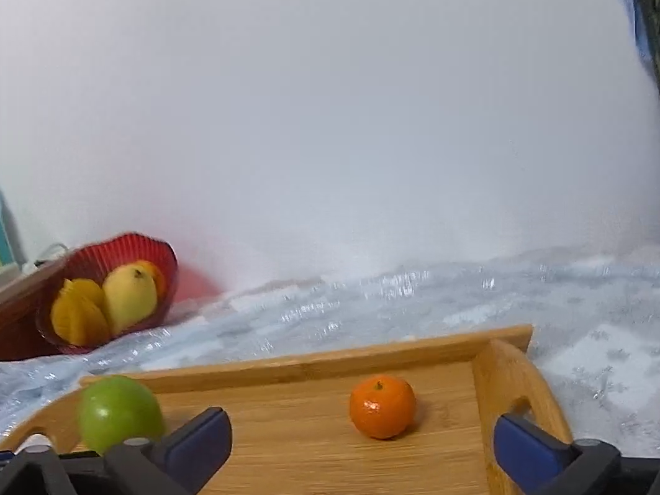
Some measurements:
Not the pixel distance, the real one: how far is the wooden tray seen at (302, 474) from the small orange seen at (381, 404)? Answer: distance from the wooden tray seen at (302, 474) to the small orange seen at (381, 404) is roughly 0.059 m
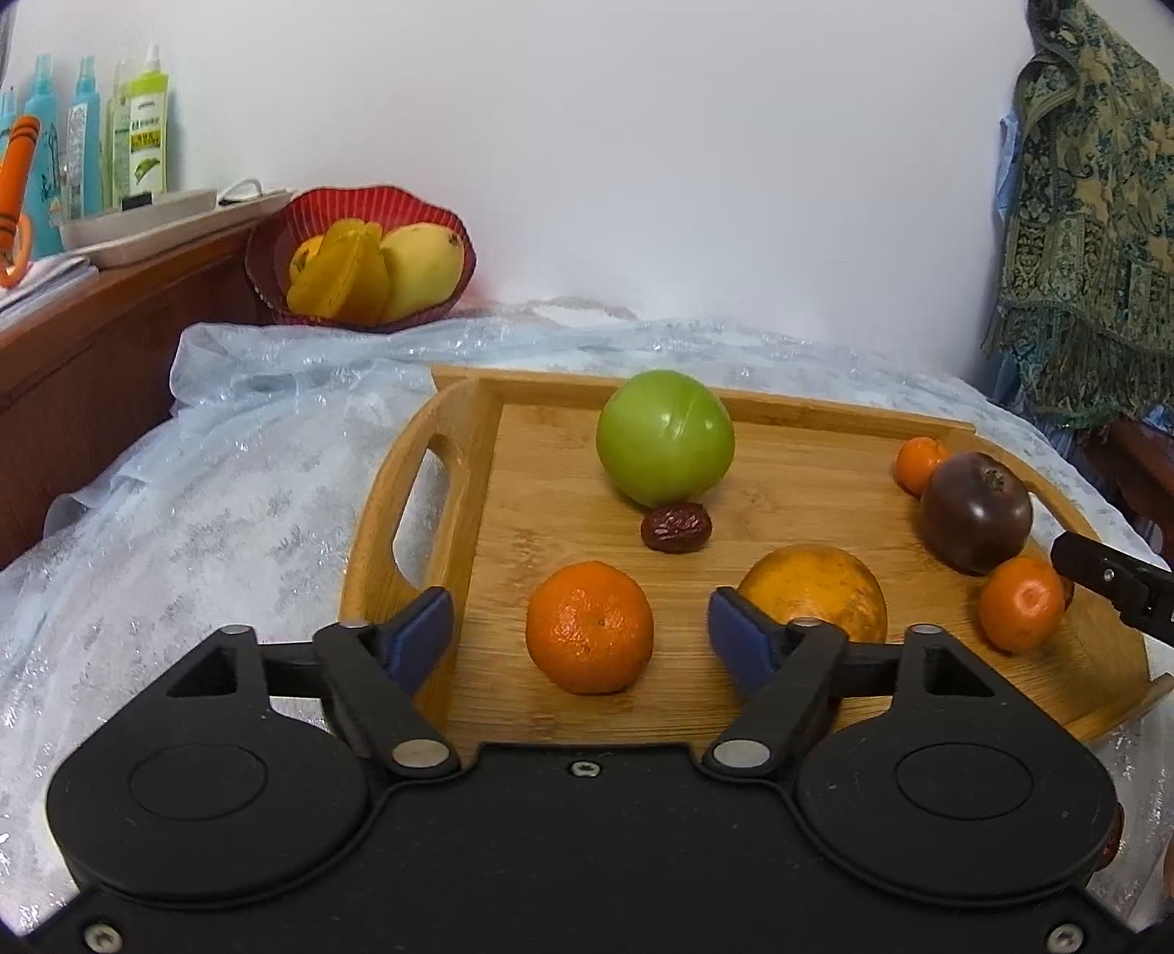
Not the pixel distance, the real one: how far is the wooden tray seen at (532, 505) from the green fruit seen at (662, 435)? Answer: distance from the wooden tray seen at (532, 505) to the green fruit seen at (662, 435) is roughly 0.067 m
